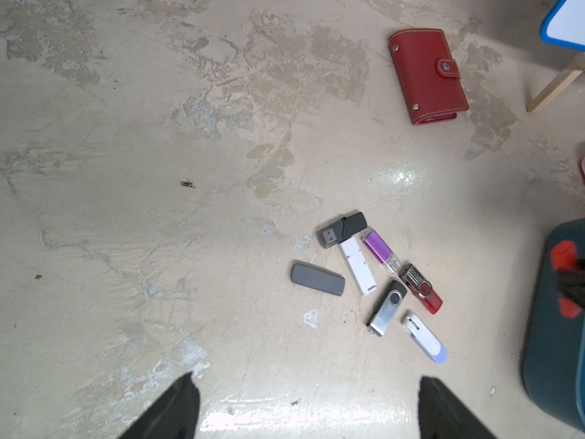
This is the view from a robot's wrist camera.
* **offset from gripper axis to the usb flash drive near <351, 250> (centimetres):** right by 3.8, down by 6.5
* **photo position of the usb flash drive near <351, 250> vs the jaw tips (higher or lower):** higher
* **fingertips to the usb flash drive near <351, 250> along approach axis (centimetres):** 19.4
